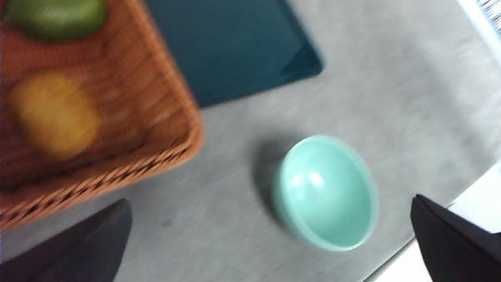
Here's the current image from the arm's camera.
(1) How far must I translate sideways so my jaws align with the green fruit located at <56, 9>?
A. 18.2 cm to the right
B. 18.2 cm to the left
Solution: B. 18.2 cm to the left
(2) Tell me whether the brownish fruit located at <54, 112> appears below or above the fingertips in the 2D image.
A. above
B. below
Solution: A. above
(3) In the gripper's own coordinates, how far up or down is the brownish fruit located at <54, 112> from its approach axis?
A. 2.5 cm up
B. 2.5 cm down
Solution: B. 2.5 cm down
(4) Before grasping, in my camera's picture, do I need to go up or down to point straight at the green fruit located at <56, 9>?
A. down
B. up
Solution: B. up
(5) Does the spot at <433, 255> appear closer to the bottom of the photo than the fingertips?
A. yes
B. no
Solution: A. yes
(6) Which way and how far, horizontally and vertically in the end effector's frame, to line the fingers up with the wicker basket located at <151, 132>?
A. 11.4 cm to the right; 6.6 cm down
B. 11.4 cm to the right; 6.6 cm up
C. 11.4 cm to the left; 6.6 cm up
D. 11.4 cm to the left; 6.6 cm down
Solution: D. 11.4 cm to the left; 6.6 cm down
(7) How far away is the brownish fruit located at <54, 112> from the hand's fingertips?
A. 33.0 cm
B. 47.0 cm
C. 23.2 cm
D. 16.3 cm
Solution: C. 23.2 cm
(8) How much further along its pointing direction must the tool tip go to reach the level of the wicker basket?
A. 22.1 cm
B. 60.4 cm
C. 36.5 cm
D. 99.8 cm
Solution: A. 22.1 cm
